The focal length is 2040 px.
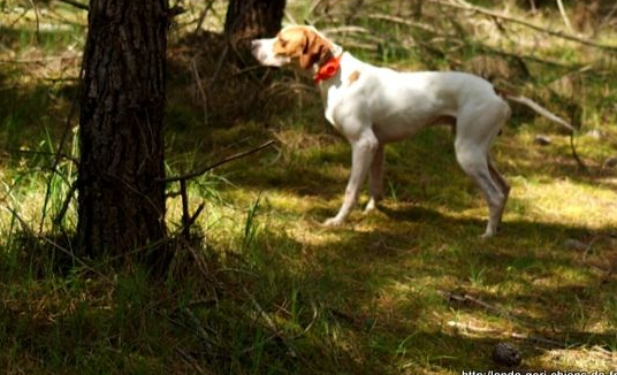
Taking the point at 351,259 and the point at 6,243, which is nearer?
the point at 6,243

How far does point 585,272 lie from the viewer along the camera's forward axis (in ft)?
37.8

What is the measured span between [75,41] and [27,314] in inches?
355

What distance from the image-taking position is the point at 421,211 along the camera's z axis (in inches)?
531

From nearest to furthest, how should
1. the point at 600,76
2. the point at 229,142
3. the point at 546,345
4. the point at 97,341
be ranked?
the point at 97,341 < the point at 546,345 < the point at 229,142 < the point at 600,76

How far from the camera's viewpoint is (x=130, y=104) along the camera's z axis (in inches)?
342

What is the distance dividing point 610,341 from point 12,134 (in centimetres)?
525

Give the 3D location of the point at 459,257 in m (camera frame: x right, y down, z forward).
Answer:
(0.88, 0.40, 11.82)

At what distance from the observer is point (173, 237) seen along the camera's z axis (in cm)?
899

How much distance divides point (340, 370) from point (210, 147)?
6289 mm

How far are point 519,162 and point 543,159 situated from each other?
1.17ft

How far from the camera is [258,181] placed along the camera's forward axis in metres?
13.7

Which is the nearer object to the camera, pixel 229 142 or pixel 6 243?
pixel 6 243

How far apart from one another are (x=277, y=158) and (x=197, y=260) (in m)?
5.60

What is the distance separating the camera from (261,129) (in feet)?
49.4

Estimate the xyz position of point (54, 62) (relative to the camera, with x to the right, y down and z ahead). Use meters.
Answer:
(-2.02, -0.99, 16.21)

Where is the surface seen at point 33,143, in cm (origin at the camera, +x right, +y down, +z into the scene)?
(-178, -29, 1320)

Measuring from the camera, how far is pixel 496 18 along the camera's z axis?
19025 millimetres

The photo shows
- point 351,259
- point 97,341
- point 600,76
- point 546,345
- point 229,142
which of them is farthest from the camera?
point 600,76

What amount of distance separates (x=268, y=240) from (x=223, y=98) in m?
4.41

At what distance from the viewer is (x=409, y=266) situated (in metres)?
11.4

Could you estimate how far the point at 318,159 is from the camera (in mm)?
14671

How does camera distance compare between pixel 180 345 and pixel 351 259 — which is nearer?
pixel 180 345
